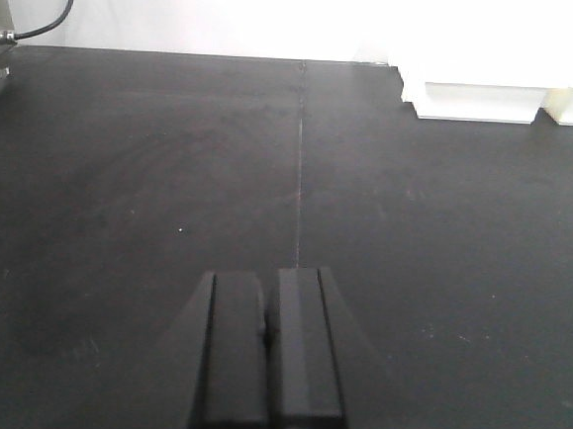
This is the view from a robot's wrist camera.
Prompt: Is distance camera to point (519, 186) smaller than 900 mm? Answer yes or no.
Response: Yes

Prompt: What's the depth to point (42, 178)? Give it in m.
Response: The camera is 0.430 m from point (42, 178).

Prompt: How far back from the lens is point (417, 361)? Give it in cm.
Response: Depth: 29.6 cm.

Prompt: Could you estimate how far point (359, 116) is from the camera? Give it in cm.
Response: The camera is 57.5 cm from point (359, 116).

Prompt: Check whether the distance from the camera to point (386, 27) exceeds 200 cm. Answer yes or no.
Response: No

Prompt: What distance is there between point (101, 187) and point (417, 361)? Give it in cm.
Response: Close to 29.3 cm.

